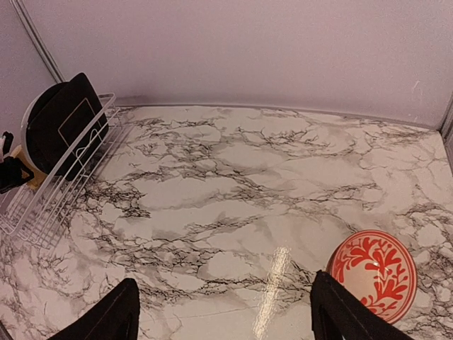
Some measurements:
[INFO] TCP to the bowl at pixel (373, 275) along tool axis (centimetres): 10
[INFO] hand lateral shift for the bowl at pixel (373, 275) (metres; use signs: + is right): 0.19
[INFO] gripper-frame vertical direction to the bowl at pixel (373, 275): down
